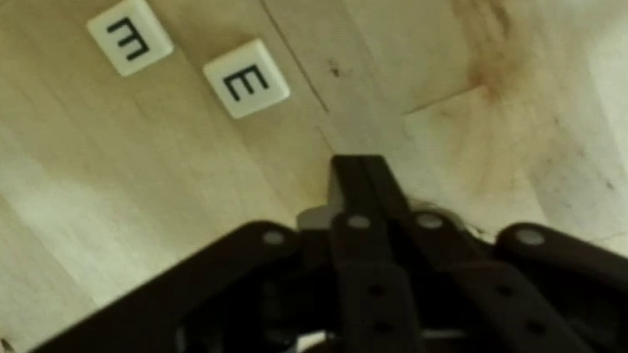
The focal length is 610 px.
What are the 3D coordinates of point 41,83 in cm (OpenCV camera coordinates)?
(-8.5, -2.9, 17.9)

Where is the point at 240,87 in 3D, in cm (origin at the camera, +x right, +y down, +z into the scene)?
(-2.1, -2.5, 17.0)

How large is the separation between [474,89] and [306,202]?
6.2 cm

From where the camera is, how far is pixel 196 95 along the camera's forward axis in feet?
0.578

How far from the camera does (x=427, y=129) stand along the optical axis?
0.175 metres

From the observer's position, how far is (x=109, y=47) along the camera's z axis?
165 mm

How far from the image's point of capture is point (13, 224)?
8.49 inches

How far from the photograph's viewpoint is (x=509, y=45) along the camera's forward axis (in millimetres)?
158

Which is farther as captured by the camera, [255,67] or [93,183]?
[93,183]

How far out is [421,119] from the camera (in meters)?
0.173

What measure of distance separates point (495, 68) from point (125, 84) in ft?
0.341

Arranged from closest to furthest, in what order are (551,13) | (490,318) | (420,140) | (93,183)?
1. (490,318)
2. (551,13)
3. (420,140)
4. (93,183)

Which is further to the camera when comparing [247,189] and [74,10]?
[247,189]

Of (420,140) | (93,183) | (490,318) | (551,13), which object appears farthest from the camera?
(93,183)

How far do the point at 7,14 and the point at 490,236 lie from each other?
15.9cm

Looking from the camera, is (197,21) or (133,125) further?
(133,125)

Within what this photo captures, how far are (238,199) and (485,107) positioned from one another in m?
0.080

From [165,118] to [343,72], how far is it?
5.7cm

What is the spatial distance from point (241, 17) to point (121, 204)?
3.25 inches

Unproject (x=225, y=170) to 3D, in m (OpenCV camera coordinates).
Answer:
(-0.028, -0.002, 0.191)

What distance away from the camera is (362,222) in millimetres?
130

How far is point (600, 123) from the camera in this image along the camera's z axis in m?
0.168

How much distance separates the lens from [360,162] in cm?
16.3
